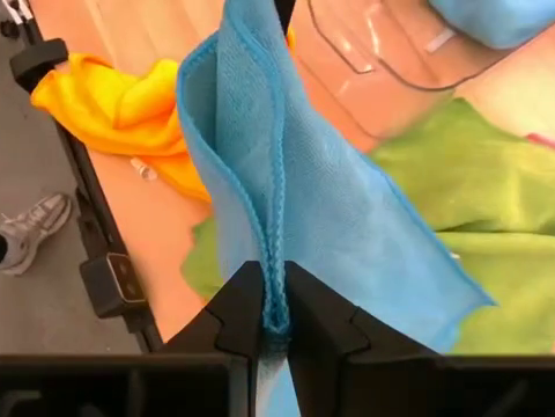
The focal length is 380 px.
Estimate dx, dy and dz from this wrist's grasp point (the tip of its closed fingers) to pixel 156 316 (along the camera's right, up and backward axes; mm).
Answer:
(-104, -75, -206)

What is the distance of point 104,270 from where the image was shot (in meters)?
0.271

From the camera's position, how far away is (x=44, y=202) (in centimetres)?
111.8

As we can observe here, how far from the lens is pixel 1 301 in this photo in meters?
1.090

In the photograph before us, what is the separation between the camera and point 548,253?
0.295 meters

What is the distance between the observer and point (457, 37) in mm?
382

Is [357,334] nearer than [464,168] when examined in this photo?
Yes

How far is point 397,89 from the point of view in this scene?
36.9 centimetres

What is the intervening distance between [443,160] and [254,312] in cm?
30.8

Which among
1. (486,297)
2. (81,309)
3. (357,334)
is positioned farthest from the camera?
(81,309)

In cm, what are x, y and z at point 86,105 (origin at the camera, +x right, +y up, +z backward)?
(-16.7, 8.9, -30.9)

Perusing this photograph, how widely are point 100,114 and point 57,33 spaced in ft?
0.493

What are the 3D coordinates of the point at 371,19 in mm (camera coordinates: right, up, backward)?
(93, 190, -386)

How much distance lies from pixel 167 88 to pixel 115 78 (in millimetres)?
52

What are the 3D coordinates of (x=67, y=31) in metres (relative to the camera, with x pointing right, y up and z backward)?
(-0.225, 0.189, -0.378)

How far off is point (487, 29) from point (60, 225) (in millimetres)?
1218

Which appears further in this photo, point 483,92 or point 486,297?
point 483,92

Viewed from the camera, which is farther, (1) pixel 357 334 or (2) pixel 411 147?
(2) pixel 411 147

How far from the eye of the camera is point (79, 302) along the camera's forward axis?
109.5 cm

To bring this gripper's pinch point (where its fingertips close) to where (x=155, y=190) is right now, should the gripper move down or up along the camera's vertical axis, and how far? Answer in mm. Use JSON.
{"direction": "up", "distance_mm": 36}

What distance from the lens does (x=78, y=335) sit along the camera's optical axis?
107.3cm

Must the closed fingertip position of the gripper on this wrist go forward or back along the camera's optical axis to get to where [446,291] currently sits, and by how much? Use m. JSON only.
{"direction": "forward", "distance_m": 0.180}

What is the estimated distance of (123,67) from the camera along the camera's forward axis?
0.368 meters

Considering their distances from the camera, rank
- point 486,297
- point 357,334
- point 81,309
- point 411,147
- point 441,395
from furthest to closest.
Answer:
point 81,309 → point 411,147 → point 486,297 → point 357,334 → point 441,395

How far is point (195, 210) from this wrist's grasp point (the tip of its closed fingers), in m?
0.240

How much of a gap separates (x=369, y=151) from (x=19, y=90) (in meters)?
1.401

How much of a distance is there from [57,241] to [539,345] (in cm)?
123.5
